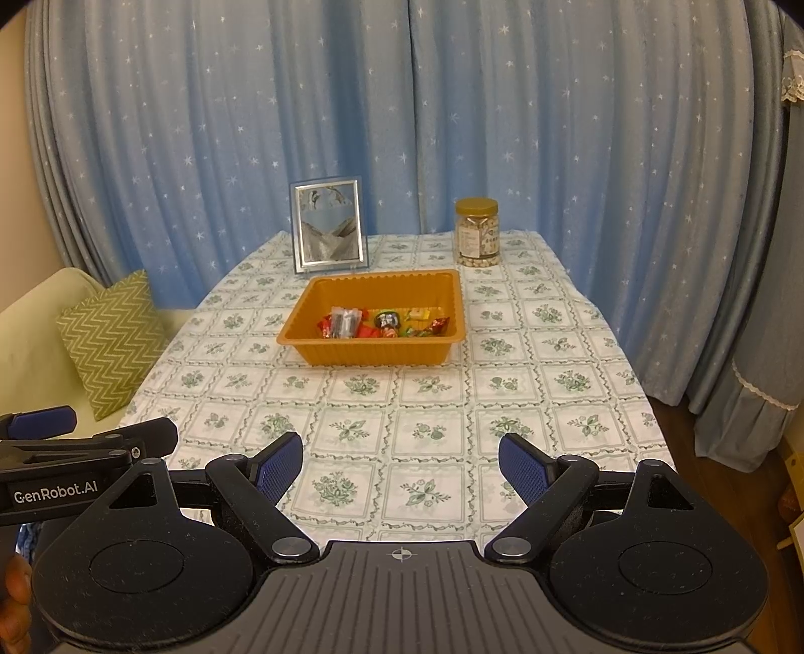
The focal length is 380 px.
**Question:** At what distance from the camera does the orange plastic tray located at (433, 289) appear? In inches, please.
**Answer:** Maybe 26.4 inches.

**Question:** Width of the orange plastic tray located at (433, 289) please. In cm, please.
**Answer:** That'd be about 27.4 centimeters.

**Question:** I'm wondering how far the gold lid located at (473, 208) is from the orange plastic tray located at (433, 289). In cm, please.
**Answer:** approx 22.8 centimeters

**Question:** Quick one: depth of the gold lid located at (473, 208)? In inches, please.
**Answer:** Depth: 29.6 inches.

